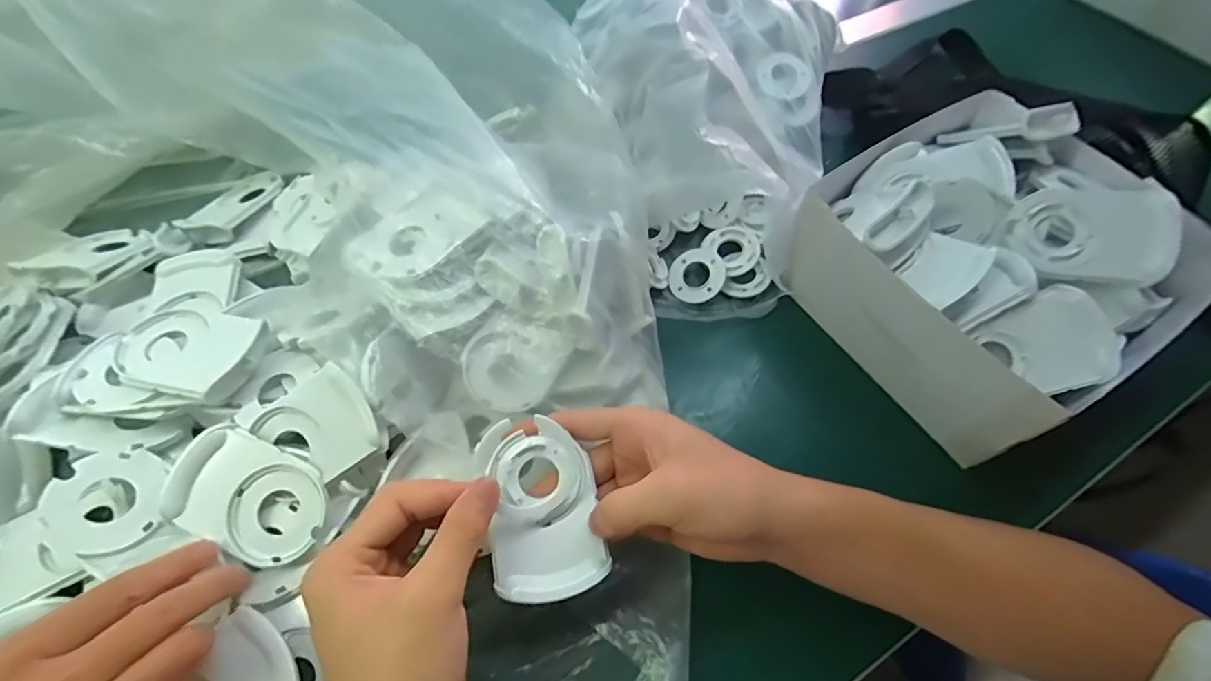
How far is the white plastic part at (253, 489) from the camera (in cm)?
29.7
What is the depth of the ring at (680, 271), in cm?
42.4
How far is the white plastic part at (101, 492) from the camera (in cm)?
29.2
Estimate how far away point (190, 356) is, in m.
0.325
